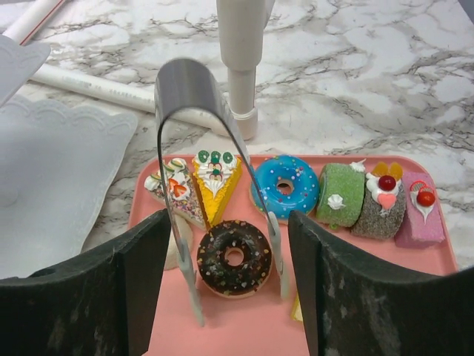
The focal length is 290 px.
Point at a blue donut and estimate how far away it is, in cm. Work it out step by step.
Location: (280, 170)
Edges: (262, 195), (316, 176)
Apparent size = √((316 - 262)² + (195 - 176)²) = 57 px
Actual size ≈ 5.7 cm
Depth = focal length × actual size / apparent size = 290 × 5.7 / 57 = 29.0 cm
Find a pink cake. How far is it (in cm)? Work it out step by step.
Location: (422, 231)
Edges: (419, 247), (424, 173)
Apparent size = √((424 - 419)² + (247 - 173)²) = 74 px
Actual size ≈ 6.8 cm
Depth = focal length × actual size / apparent size = 290 × 6.8 / 74 = 26.6 cm
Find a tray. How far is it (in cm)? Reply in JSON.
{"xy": [254, 325], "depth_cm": 25.3}
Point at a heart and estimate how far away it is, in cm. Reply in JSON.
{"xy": [387, 200], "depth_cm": 24.2}
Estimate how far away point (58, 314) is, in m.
0.060
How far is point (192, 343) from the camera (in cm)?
25.0
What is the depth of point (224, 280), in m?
0.243
